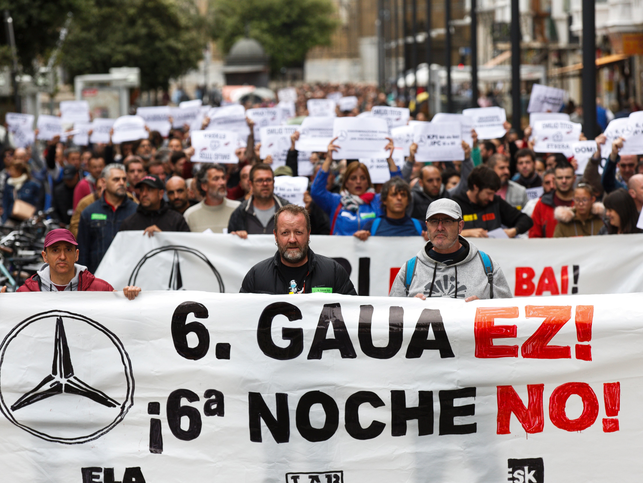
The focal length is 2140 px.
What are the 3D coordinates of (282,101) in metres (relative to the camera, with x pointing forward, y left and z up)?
(60.62, 1.11, 3.98)

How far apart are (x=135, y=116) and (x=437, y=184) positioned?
1497 centimetres

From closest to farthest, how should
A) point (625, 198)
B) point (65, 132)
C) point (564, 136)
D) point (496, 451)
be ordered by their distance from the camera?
1. point (496, 451)
2. point (625, 198)
3. point (564, 136)
4. point (65, 132)

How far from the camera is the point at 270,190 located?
15.2m

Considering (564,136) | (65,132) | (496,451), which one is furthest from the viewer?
(65,132)

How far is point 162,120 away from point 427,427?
77.2 ft

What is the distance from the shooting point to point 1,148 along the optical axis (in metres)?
35.9

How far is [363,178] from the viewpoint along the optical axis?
1674 cm

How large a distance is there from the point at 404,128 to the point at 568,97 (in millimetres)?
50797

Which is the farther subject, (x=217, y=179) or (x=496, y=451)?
(x=217, y=179)

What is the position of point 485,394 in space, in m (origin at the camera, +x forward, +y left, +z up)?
(10.22, -0.78, -0.73)

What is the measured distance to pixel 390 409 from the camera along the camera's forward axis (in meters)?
10.2

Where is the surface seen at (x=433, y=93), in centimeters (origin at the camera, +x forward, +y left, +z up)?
(6439, -337, 445)

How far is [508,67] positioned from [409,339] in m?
63.0

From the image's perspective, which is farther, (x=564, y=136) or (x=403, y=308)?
(x=564, y=136)

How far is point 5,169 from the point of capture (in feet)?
96.3

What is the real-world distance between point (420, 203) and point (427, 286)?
259 inches

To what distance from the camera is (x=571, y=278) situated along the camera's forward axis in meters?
15.6

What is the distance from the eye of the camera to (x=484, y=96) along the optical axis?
254 ft

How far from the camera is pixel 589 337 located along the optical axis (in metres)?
10.2

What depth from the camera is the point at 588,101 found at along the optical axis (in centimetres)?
2287

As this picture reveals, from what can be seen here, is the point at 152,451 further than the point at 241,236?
No

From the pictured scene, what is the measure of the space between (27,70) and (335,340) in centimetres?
3982
